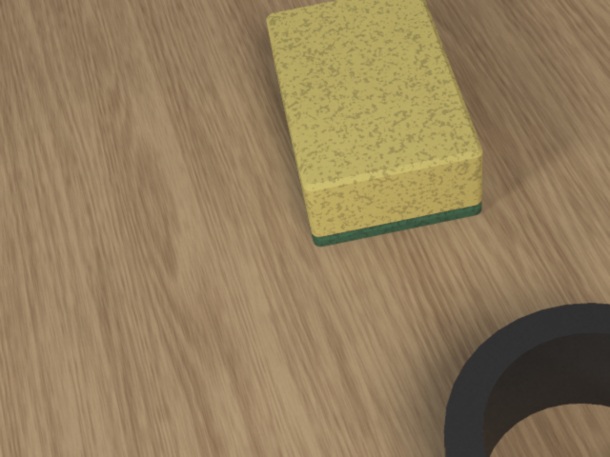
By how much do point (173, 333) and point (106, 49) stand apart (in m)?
0.189

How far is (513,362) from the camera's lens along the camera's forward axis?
352 millimetres

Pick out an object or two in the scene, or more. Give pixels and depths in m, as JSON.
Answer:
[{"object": "sponge", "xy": [374, 118], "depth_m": 0.442}]

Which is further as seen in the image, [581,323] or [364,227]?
[364,227]

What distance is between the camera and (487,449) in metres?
0.375

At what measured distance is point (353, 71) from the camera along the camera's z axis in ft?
1.515

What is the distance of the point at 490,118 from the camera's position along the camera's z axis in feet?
1.604

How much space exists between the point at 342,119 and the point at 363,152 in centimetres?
2.2

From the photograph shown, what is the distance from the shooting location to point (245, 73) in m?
0.528

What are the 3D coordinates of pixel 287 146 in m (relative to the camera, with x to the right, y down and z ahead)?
(-0.008, -0.039, 0.493)

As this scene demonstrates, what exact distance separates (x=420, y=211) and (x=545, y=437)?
110 mm

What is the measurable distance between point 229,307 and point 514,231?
124 mm

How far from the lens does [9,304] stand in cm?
45.4

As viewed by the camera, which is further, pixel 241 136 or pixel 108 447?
pixel 241 136

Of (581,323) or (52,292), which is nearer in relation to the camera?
(581,323)

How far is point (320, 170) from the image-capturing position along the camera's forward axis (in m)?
0.427

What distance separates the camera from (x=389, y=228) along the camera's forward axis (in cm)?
44.9

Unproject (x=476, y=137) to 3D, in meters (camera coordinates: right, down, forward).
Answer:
(0.070, -0.037, 0.430)
